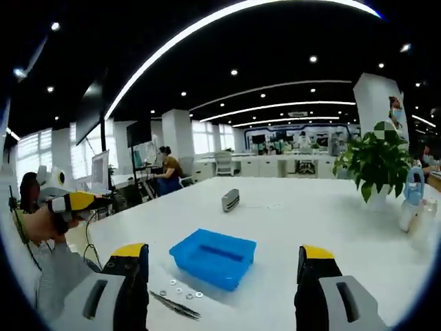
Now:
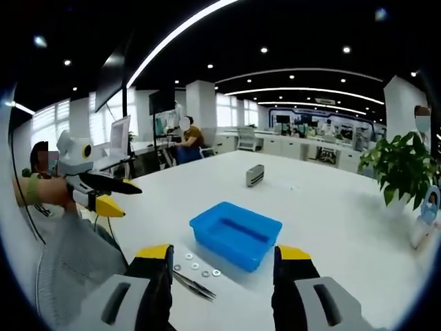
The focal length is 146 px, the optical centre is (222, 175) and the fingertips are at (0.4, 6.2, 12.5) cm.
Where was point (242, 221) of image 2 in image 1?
[218, 245]
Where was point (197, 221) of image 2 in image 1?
[176, 250]
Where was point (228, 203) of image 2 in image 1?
[204, 230]
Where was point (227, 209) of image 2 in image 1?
[203, 235]
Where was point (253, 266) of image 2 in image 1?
[233, 285]
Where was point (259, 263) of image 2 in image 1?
[238, 282]
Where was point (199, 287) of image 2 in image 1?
[184, 309]
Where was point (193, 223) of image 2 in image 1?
[172, 251]
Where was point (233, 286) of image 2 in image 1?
[216, 305]
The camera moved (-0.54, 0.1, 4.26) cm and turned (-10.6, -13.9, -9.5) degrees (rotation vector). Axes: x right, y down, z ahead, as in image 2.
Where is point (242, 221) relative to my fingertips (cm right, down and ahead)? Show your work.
Match in image 1: (218, 245)
Lens distortion: small
Corrected for the turn = (218, 245) rotated by (10.6, 13.9, 9.5) degrees = (244, 216)
Disparity in y = 216 − 221 = -5 px, too small to triangulate
Depth ≈ 34.2 cm
Right of the camera ≈ 4.8 cm
Down from the camera ≈ 11.3 cm
From the fingertips = (right, down, depth) − fingertips = (4.8, 11.3, 34.2) − (0.4, 6.2, 12.5) = (4.4, 5.1, 21.7) cm
Between the fingers? no
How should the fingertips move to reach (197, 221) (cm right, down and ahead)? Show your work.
Match in image 1: (176, 250)
Lens distortion: too large to triangulate
Depth ≈ 30.6 cm
Right of the camera ≈ -5.5 cm
Down from the camera ≈ 10.1 cm
From the fingertips = (right, down, depth) − fingertips = (-5.5, 10.1, 30.6) − (0.4, 6.2, 12.5) = (-5.9, 3.9, 18.1) cm
Between the fingers? no
